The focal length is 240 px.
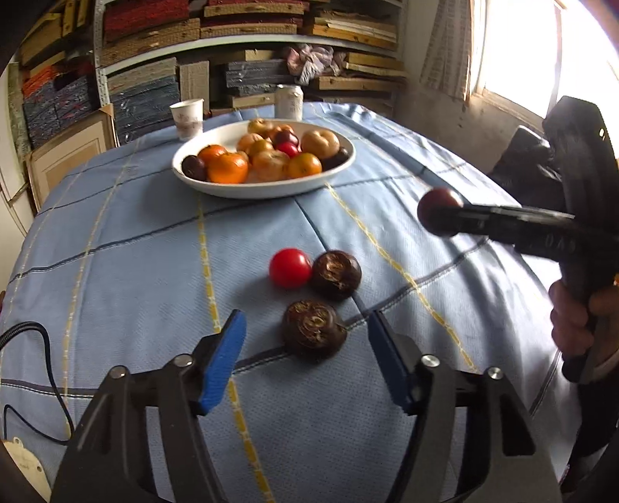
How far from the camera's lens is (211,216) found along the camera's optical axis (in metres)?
0.239

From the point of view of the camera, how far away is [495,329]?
152 mm

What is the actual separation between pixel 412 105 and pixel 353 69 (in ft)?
1.830

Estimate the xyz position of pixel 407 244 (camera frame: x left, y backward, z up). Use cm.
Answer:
(-10.3, -22.8, 1.1)

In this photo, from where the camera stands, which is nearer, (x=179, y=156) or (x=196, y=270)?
(x=196, y=270)

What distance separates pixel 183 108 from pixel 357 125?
14.97 inches

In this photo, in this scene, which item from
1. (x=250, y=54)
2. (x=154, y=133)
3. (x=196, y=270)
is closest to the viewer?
(x=196, y=270)

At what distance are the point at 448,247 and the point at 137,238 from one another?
1.118ft

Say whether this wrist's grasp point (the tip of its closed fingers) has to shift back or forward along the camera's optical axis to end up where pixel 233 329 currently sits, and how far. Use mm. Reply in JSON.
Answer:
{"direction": "back", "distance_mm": 33}

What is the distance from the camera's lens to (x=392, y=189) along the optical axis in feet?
0.991

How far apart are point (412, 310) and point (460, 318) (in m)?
0.047

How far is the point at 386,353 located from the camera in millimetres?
87

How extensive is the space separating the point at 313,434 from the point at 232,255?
0.511ft

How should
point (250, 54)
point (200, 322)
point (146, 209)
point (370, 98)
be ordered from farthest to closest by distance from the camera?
point (370, 98)
point (250, 54)
point (146, 209)
point (200, 322)

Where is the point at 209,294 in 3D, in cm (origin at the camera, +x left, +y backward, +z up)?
(7.6, -17.5, -3.1)

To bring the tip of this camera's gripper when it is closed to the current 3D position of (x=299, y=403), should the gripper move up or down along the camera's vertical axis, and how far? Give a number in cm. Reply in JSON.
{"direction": "down", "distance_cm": 5.5}

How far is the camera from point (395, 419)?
0.113m

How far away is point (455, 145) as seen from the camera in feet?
4.018

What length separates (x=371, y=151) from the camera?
1.304ft

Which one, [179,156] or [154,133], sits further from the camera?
[154,133]

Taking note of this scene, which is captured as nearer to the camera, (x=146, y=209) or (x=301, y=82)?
(x=146, y=209)

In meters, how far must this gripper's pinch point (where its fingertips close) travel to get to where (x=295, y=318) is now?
0.013

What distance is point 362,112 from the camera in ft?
1.878

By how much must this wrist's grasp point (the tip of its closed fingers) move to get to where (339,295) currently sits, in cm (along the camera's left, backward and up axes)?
(-2.4, -3.8, 0.6)

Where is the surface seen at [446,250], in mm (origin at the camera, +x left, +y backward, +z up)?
(-151, -224, 5)

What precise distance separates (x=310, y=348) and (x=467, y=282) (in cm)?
16.8

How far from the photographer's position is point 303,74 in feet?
3.379
